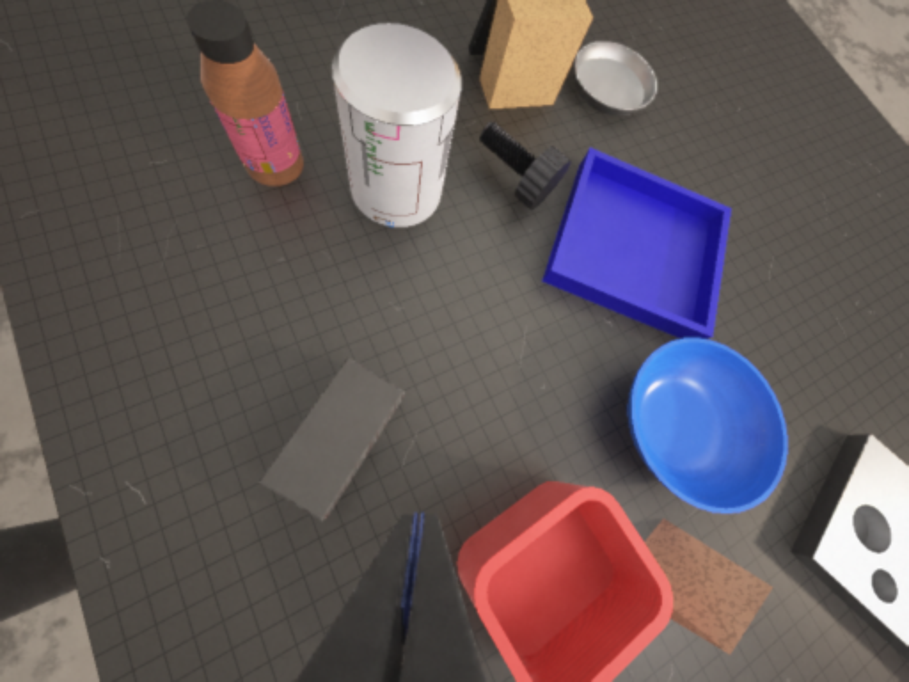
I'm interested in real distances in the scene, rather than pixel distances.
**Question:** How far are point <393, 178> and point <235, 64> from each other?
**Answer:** about 10.6 centimeters

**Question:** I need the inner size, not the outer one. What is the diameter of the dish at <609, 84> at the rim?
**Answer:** about 8.5 centimeters

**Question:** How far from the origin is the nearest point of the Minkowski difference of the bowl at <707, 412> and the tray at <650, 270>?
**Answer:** about 1.6 centimeters

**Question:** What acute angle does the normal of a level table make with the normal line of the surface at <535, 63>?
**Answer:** about 90°

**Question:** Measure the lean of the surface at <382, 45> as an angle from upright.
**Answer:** about 90°

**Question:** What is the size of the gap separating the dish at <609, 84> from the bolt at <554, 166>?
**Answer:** about 10.1 centimeters

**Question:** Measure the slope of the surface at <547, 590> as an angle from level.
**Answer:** about 0°

